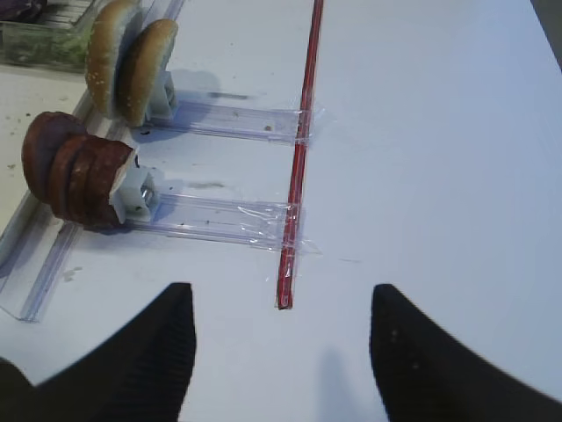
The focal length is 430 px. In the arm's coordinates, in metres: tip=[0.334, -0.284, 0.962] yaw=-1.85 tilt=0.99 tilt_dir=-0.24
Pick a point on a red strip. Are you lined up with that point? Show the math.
Red strip: at (307, 97)
Going straight down, the gripper lands at: (292, 415)
Gap right in the image ≈ 0.017 m
Gap up in the image ≈ 0.286 m
Image right, in the arm's axes = (cos(yaw), sin(yaw)) = (cos(-1.85), sin(-1.85)) = (-0.276, -0.961)
Image up, in the arm's axes = (-sin(yaw), cos(yaw)) = (0.961, -0.276)
Move = gap right × image right + gap up × image up = 0.017 × (-0.276, -0.961) + 0.286 × (0.961, -0.276) = (0.270, -0.095) m
Target = tip + move = (0.334, -0.284) + (0.270, -0.095) = (0.604, -0.379) m
Length of the move = √(0.270² + (-0.095)²) = 0.286 m
Lined up (within 0.02 m)? 0.286 ≥ 0.02, so no
